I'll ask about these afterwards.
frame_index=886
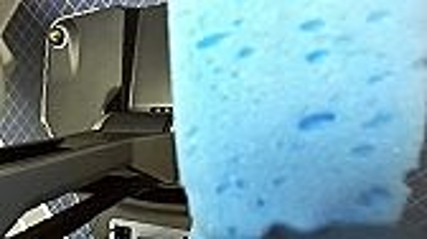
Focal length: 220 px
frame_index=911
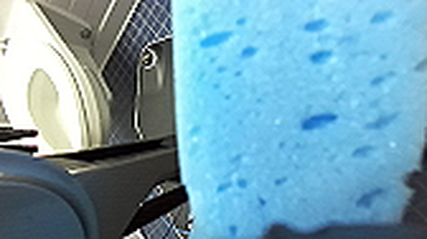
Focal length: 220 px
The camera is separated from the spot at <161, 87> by 0.620m.
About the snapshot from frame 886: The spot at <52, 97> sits 0.526m from the camera.
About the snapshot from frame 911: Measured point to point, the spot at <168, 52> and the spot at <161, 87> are 0.101m apart.
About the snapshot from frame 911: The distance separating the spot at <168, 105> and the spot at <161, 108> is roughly 0.029m.
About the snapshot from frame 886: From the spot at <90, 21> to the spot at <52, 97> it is 0.201m.
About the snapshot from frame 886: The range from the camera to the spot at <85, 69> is 0.500m.
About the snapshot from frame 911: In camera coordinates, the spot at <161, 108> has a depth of 0.611m.
